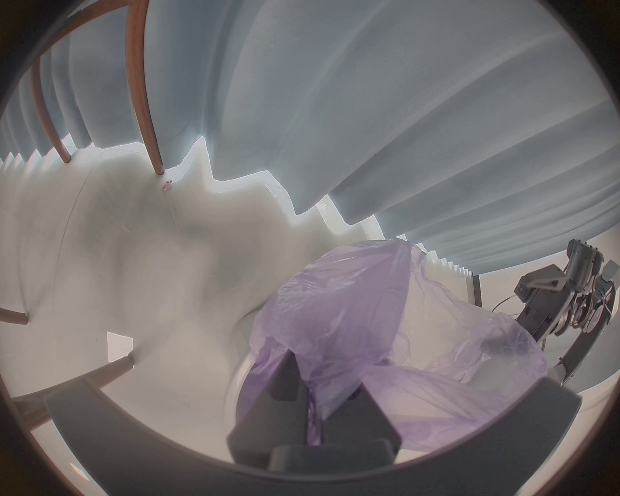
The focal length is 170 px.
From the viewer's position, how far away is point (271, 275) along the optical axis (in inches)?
15.54

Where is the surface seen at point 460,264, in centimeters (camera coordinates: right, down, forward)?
(123.1, 13.1, 107.7)

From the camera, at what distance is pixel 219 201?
1.209ft

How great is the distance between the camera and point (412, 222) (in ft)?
1.675

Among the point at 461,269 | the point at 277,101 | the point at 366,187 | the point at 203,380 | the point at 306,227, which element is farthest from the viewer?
the point at 461,269

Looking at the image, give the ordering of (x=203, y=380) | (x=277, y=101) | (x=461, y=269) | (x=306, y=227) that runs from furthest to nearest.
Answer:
(x=461, y=269) → (x=306, y=227) → (x=203, y=380) → (x=277, y=101)

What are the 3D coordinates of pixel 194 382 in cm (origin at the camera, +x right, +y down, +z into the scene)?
(-23.7, 27.6, 24.1)

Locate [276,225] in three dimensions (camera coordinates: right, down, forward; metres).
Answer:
(-0.088, -0.062, 0.435)

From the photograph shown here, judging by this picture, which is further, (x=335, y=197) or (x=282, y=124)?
(x=335, y=197)

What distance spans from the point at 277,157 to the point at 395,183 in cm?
28.9

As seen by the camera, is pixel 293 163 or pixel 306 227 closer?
pixel 293 163

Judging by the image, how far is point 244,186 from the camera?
0.413 meters

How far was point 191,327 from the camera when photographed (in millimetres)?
276

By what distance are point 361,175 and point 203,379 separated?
0.599m

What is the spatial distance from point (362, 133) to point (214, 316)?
17.16 inches

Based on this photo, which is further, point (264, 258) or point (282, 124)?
point (264, 258)

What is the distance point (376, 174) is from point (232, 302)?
44.6 centimetres

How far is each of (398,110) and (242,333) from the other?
482mm

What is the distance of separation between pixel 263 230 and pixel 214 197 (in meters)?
0.148

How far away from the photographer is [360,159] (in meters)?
0.249

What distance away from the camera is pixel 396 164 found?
1.069 feet

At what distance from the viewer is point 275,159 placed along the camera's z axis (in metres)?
0.387

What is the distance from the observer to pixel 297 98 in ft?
0.767
